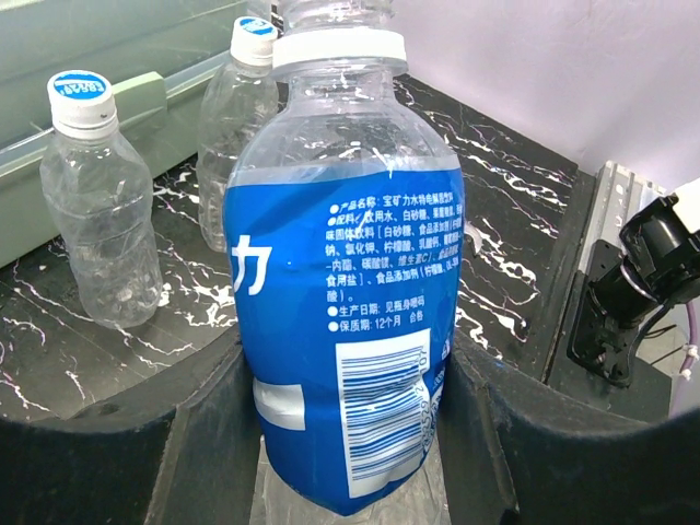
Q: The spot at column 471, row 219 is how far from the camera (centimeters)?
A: Around 57.8 cm
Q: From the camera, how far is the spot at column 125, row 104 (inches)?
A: Around 14.5 in
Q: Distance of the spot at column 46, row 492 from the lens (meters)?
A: Around 0.047 m
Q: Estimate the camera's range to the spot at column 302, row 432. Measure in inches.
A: Around 4.0 in
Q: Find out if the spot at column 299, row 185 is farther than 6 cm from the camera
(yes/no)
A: Yes
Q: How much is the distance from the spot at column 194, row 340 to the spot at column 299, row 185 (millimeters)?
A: Around 343 mm
